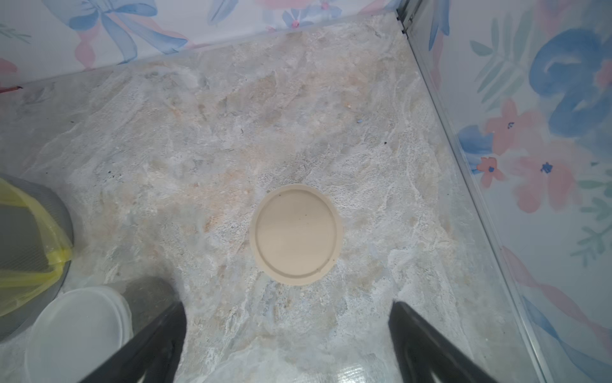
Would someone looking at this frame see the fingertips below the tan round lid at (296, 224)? Yes.
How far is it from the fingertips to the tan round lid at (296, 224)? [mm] Approximately 94 millimetres.
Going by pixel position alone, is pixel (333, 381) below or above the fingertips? Below.
